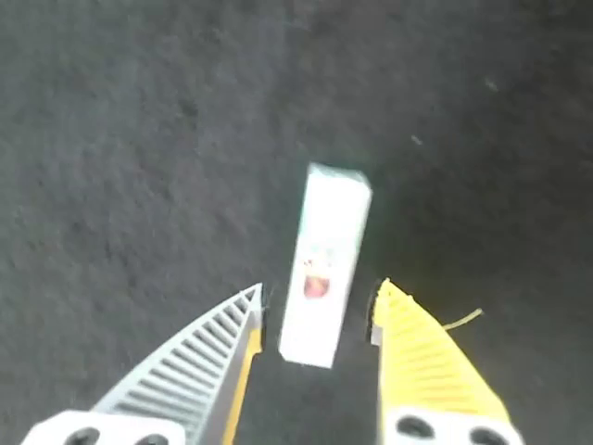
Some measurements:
<question>What distance is pixel column 238, row 146 from the camera at, in cm? Roughly is fine. Use a full sentence.</question>
<answer>In camera coordinates, pixel column 238, row 146 has a depth of 15 cm.</answer>
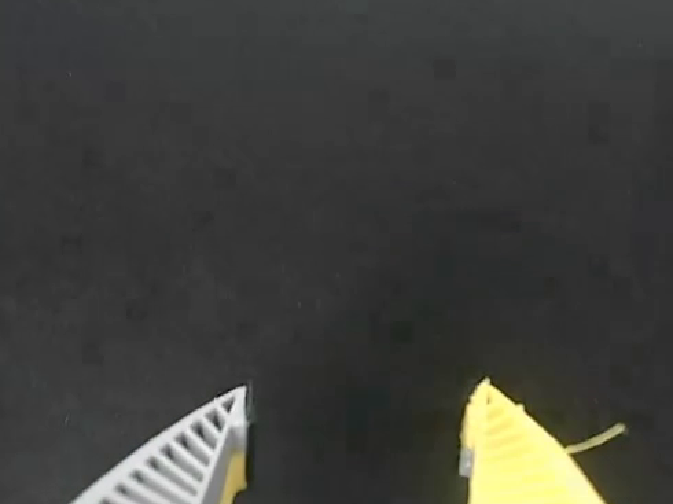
<question>What distance is pixel column 87, row 466 from the camera at, in cm? Roughly is fine. Use a full sentence.</question>
<answer>In camera coordinates, pixel column 87, row 466 has a depth of 19 cm.</answer>
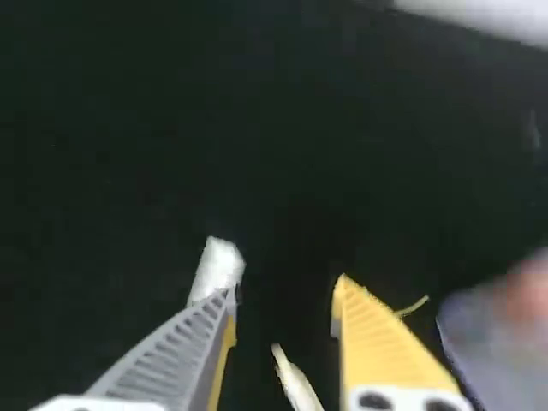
<question>What distance is pixel column 404, row 359 from the camera at, in cm? Roughly is fine. Use a full sentence.</question>
<answer>In camera coordinates, pixel column 404, row 359 has a depth of 9 cm.</answer>
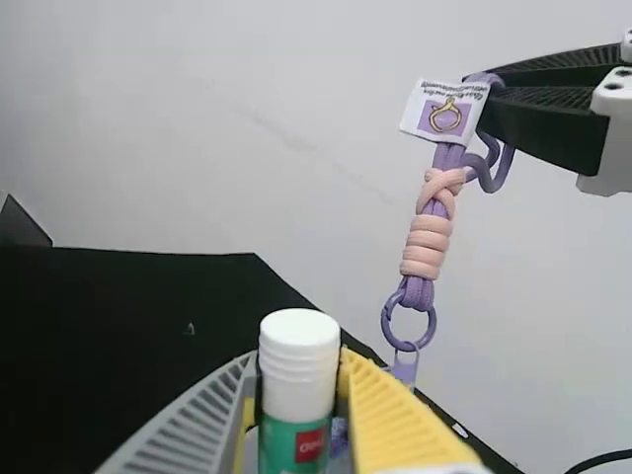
<question>What distance is pixel column 539, row 77 from the camera at, in cm? Roughly is fine. Use a full sentence.</question>
<answer>In camera coordinates, pixel column 539, row 77 has a depth of 19 cm.</answer>
